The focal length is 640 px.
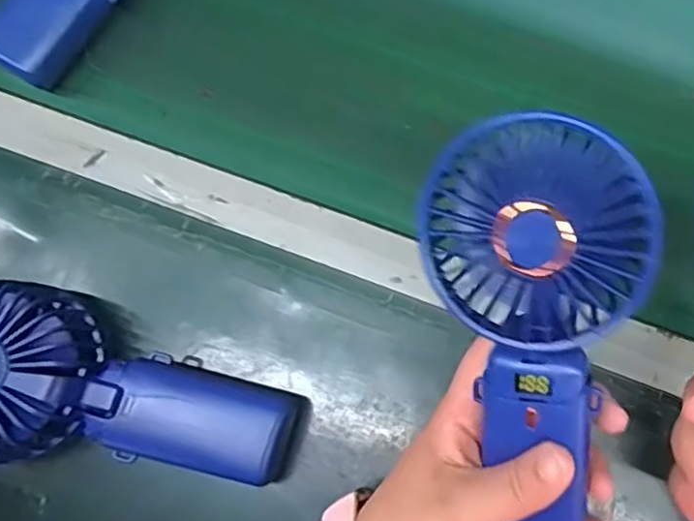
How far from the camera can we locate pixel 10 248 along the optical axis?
400 millimetres

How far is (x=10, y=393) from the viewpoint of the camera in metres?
0.34

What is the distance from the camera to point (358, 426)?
343 mm

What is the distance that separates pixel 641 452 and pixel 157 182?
31.1cm

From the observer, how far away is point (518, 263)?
22.4 centimetres

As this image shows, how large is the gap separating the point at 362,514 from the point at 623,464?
0.14 metres

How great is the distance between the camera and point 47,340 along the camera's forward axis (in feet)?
1.10

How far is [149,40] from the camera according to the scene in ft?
1.53

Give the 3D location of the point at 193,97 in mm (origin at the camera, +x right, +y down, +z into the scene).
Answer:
(-105, -120, 513)

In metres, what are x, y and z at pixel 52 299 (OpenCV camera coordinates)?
(-0.135, 0.019, 0.354)

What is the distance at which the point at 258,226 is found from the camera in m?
0.47

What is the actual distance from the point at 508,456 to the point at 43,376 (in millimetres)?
213

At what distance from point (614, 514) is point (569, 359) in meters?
0.12

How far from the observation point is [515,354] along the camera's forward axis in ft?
0.81

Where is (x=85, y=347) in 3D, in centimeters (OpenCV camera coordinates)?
(-12.0, 4.3, 35.4)

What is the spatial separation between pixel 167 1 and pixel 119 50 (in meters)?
0.04

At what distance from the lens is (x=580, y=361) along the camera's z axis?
240 mm
